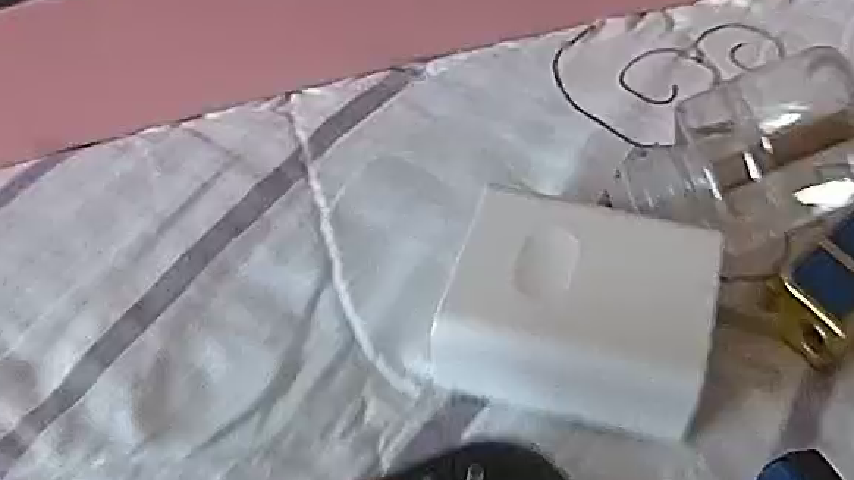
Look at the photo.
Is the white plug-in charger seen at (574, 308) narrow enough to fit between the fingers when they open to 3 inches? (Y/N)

Y

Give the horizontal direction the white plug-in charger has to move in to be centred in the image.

left

